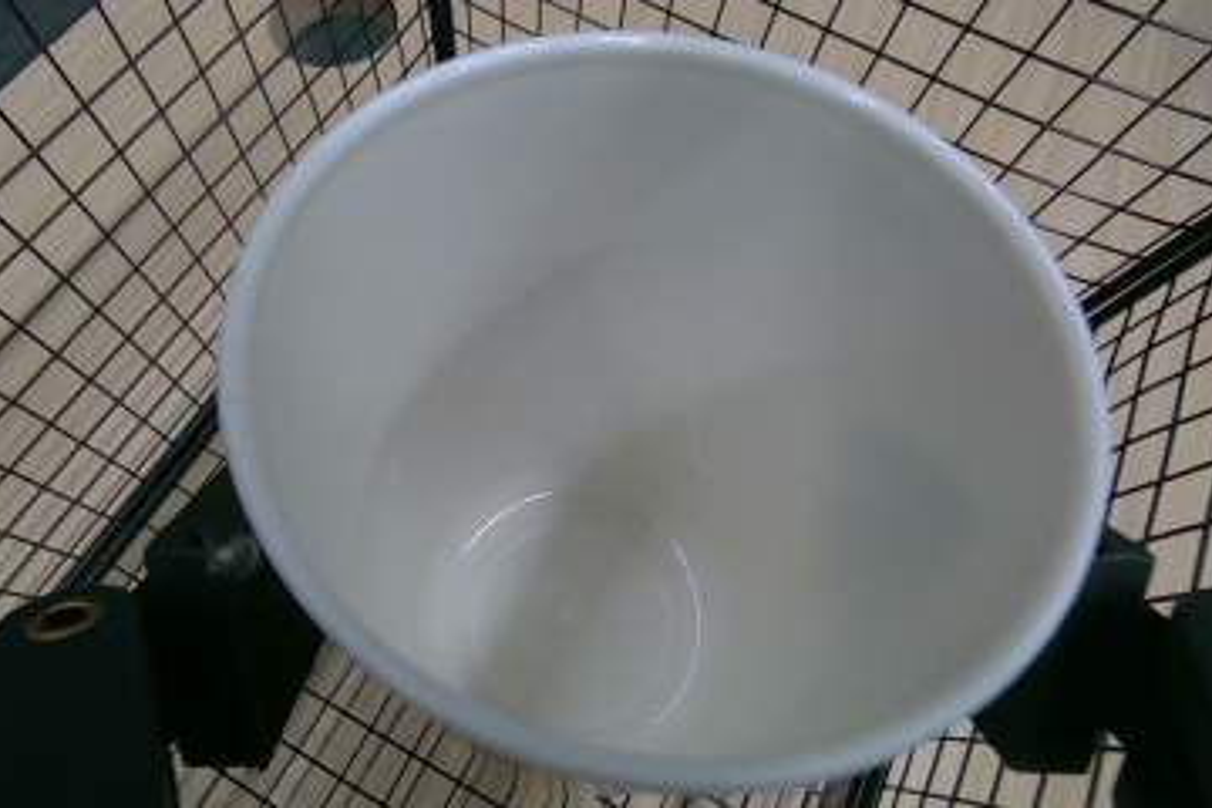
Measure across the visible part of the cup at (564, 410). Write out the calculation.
Real size ≈ 6.1 cm
Endpoints: (220, 410), (1105, 410)
Size in pixels = 1105 - 220 = 885 px
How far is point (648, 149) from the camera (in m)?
0.072
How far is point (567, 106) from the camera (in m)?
0.067
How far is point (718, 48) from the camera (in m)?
0.064
